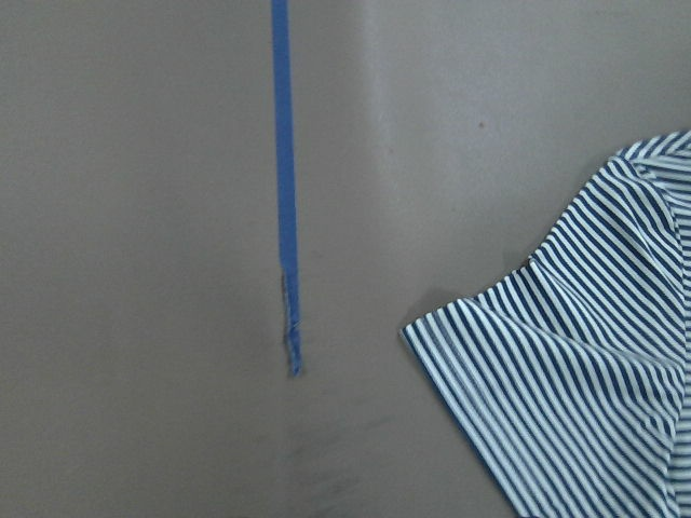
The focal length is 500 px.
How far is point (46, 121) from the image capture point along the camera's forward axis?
10.74 inches

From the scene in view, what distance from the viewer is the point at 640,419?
27.8cm

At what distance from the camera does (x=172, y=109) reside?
28.4 cm

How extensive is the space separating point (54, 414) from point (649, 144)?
1.233ft

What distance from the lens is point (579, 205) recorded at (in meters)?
0.305

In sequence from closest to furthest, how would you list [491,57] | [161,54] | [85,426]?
[85,426] → [161,54] → [491,57]

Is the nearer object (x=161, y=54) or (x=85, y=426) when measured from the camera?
(x=85, y=426)

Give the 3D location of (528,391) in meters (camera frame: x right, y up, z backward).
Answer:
(0.100, -0.071, -0.276)

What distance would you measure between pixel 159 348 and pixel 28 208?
101 millimetres

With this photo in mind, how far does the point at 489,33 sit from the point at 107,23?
233 mm

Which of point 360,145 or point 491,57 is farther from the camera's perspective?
point 491,57

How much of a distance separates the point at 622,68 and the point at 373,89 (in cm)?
17.0

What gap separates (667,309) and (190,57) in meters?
0.315

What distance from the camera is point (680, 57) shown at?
1.114 ft

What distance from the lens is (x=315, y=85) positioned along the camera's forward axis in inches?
11.73

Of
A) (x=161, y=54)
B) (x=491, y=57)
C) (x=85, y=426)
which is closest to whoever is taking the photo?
(x=85, y=426)

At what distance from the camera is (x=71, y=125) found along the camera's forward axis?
10.80 inches

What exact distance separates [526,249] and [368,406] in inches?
5.09

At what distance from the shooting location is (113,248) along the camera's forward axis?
264 mm

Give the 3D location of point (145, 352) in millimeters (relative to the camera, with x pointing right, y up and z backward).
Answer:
(-102, -46, -255)

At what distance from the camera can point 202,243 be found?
27.0 centimetres

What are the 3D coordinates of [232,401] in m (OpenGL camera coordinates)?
(-0.058, -0.071, -0.255)

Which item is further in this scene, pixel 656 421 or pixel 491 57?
pixel 491 57
